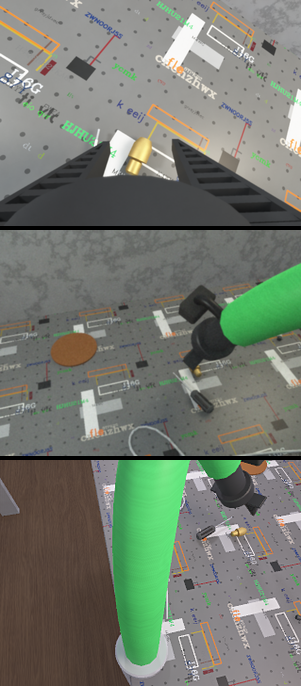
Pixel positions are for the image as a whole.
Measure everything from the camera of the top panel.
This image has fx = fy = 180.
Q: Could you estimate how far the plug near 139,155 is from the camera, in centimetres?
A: roughly 15.8 centimetres
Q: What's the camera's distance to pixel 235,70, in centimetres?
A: roughly 23.8 centimetres
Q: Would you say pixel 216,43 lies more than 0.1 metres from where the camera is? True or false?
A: true
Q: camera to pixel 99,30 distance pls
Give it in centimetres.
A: roughly 20.0 centimetres
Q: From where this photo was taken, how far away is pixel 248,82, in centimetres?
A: roughly 23.9 centimetres
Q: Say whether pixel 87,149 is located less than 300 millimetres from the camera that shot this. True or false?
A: true
